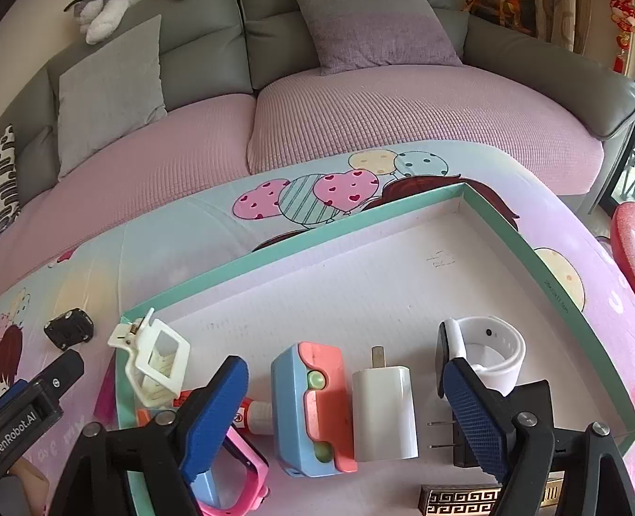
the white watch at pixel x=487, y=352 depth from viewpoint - 15 cm
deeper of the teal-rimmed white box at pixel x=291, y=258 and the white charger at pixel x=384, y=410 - the teal-rimmed white box
